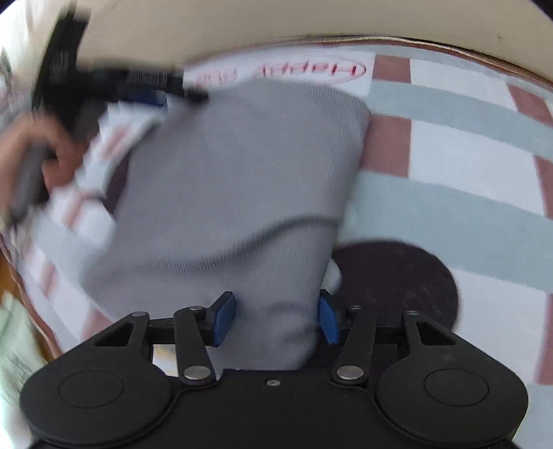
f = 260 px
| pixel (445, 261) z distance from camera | 153 mm |
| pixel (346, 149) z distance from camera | 185 mm |
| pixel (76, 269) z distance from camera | 268 mm |
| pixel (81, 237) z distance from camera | 292 mm |
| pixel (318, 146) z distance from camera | 174 mm |
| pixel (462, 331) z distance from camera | 128 mm |
